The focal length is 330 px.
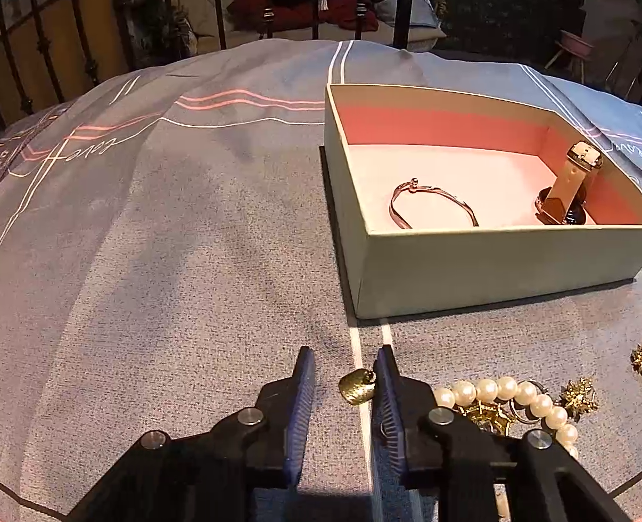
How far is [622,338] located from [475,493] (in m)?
0.154

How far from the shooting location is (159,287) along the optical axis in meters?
0.148

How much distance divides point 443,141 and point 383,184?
0.079 metres

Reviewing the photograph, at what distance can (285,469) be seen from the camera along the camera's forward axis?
0.064 m

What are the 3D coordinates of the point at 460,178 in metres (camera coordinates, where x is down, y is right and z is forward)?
(-0.058, 0.096, 0.208)

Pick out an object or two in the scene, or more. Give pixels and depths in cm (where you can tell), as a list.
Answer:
- thin bangle [429, 203]
- pale green box [482, 270]: 11.7 cm
- small gold stud [357, 387]: 11.7 cm
- watch [570, 185]: 15.4 cm
- pearl bracelet [509, 390]

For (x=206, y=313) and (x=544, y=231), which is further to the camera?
(x=206, y=313)

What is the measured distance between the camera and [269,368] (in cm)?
12.2

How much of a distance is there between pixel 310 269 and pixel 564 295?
0.448 ft

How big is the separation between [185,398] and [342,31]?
1.360m

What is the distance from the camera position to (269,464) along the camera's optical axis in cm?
6.5

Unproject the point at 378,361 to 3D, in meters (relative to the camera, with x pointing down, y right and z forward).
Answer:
(0.036, 0.020, 0.112)

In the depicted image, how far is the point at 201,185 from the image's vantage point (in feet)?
0.643

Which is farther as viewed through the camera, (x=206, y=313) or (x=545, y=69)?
(x=545, y=69)

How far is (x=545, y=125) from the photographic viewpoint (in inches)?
8.55

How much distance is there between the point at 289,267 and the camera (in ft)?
0.508

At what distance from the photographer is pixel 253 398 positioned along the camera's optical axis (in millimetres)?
114

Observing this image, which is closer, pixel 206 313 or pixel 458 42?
pixel 206 313
